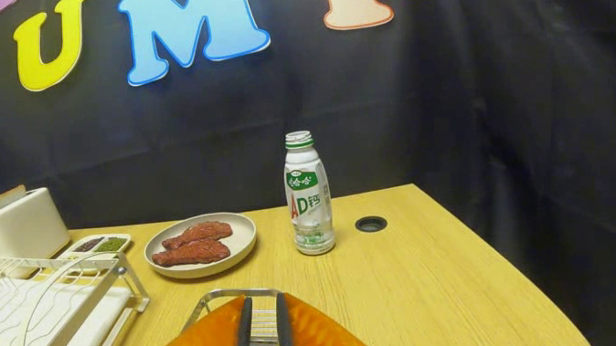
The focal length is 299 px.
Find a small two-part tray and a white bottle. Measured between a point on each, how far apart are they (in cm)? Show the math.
Small two-part tray: at (100, 242), depth ≈ 57.9 cm
White bottle: at (308, 195), depth ≈ 39.8 cm
Difference in the image plane ≈ 44.7 cm
Depth difference = 57.9 - 39.8 = 18.1 cm
Distance = √(difference in the image plane² + depth difference²) = √(44.7² + 18.1²) = 48.2 cm
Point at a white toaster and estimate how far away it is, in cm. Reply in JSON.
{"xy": [19, 225], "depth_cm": 45.5}
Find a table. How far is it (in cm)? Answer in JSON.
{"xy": [460, 316], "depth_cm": 23.2}
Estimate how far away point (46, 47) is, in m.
0.59
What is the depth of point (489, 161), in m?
0.61
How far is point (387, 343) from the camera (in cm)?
22.9
